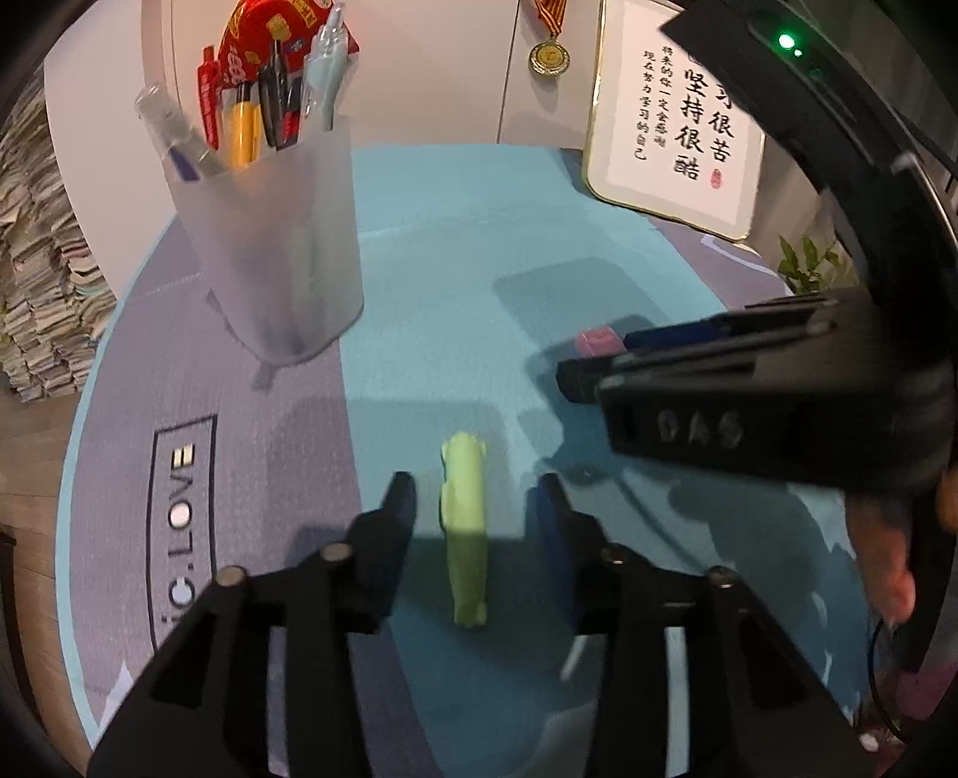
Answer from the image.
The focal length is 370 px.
**Of the green highlighter at x=464, y=452 or the pen cup at x=270, y=228, which one would someone be wrong to call the one on the right in this photo?**
The pen cup.

**If the pen cup at x=270, y=228 started tipping sideways toward the green highlighter at x=464, y=452, which side of the pen cup at x=270, y=228, left or right as the camera sees it, would need a brace?**
Right.

**If pixel rows were numbered from the bottom of the photo upward, which of the green highlighter at x=464, y=452 or the pen cup at x=270, y=228 would sit on a lower-numbered row?**
The green highlighter.

